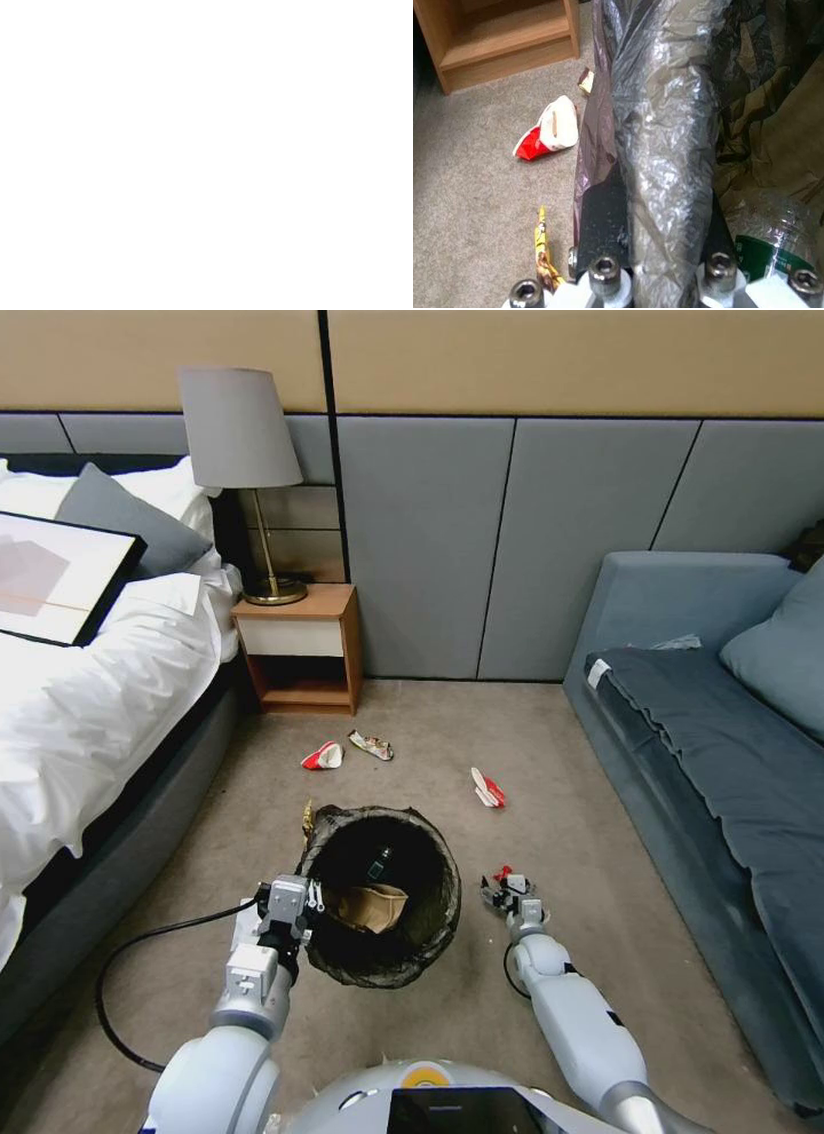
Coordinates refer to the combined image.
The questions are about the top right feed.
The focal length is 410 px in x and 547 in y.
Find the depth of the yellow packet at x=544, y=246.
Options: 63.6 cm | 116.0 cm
63.6 cm
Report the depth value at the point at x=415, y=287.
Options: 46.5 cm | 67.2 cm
67.2 cm
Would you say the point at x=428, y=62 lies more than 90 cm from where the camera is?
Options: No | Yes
Yes
